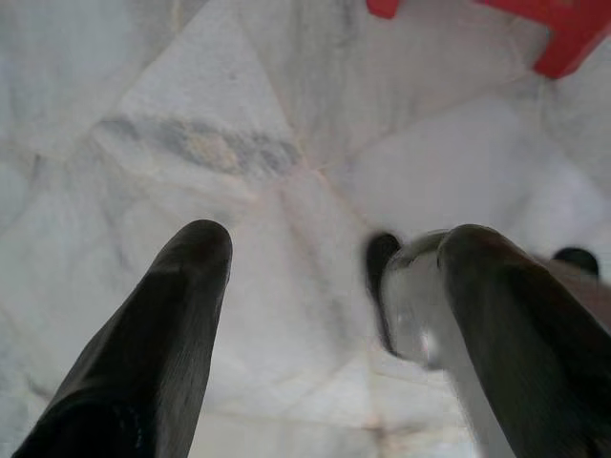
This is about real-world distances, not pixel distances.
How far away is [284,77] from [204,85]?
0.467ft

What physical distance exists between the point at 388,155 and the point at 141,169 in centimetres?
43.3

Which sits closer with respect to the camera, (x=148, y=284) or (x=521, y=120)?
(x=148, y=284)

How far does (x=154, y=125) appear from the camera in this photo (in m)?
0.69

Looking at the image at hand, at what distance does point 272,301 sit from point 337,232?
6.36 inches

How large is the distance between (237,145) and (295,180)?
0.390ft

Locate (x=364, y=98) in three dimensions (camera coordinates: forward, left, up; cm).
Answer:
(62.8, -8.4, 20.6)

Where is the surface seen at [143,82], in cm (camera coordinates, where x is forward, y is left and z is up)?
(68.9, 30.2, 25.6)

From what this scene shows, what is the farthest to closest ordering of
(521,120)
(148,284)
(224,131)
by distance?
(224,131) → (521,120) → (148,284)

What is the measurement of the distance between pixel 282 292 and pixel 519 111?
0.47 meters

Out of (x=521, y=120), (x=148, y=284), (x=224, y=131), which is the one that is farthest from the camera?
(x=224, y=131)

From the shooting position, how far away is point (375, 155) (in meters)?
0.62

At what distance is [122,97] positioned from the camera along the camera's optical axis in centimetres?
69.7

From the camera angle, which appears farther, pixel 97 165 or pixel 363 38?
pixel 97 165

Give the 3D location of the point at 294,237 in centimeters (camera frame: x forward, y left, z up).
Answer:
(64.7, 2.9, -1.9)

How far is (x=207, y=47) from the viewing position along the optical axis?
2.191 feet

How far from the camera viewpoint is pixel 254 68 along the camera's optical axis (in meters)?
0.66

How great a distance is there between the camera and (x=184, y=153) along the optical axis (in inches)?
26.67

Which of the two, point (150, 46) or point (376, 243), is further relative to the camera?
point (150, 46)

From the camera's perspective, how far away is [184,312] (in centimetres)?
6.6

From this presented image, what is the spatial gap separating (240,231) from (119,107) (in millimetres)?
320

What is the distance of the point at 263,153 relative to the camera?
65.4cm

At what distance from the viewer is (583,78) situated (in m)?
0.58
